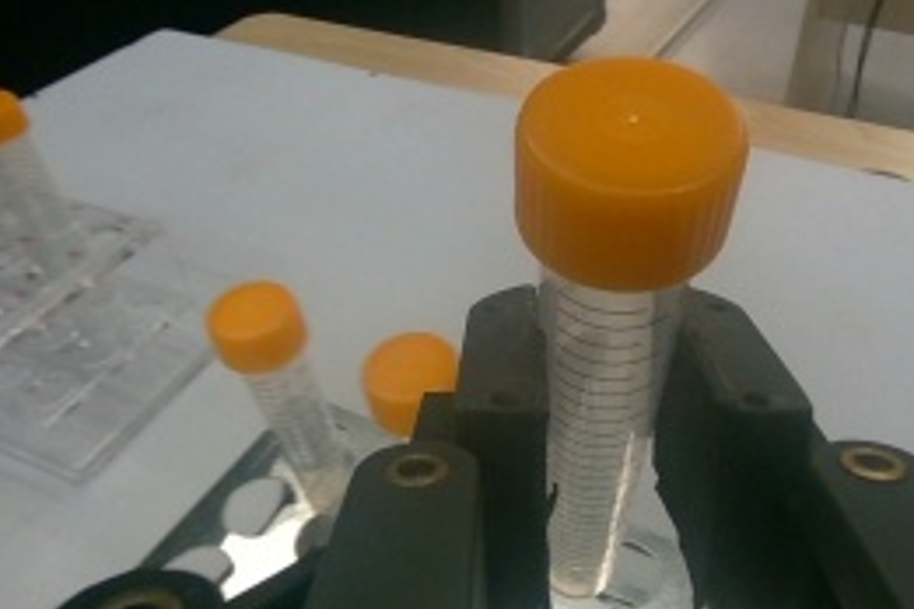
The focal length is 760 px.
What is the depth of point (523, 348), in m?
0.086
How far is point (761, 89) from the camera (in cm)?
203.6
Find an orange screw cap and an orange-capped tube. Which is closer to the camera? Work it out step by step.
Orange screw cap: at (407, 369), depth ≈ 15.6 cm
Orange-capped tube: at (632, 131), depth ≈ 5.9 cm
Comparison: 5.9 < 15.6
Answer: orange-capped tube
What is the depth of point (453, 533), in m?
0.065
